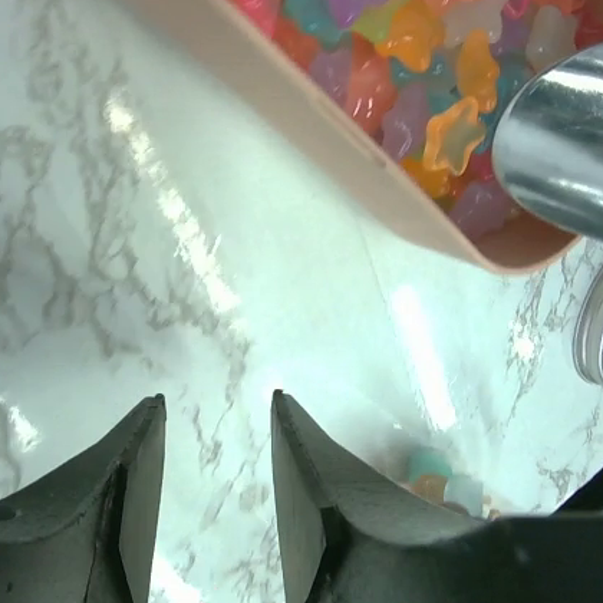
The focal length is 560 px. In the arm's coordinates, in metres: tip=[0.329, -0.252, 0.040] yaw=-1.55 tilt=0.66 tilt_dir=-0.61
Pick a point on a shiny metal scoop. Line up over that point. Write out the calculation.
Shiny metal scoop: pixel (582, 101)
Going straight down, the gripper lands at: (175, 367)
Error right in the picture ≈ 0.070 m
Error up in the picture ≈ 0.076 m
Picture right, in the arm's axes = (cos(yaw), sin(yaw)) = (cos(-1.55), sin(-1.55)) = (0.021, -1.000)
Picture up, in the arm's axes = (-sin(yaw), cos(yaw)) = (1.000, 0.021)
Move = error right × picture right + error up × picture up = 0.070 × (0.021, -1.000) + 0.076 × (1.000, 0.021) = (0.077, -0.068) m
Target = tip + move = (0.329, -0.252) + (0.077, -0.068) = (0.406, -0.320) m
Length of the move = √(0.077² + (-0.068)²) = 0.103 m
Already lined up (within 0.02 m)? 0.103 ≥ 0.02, so no
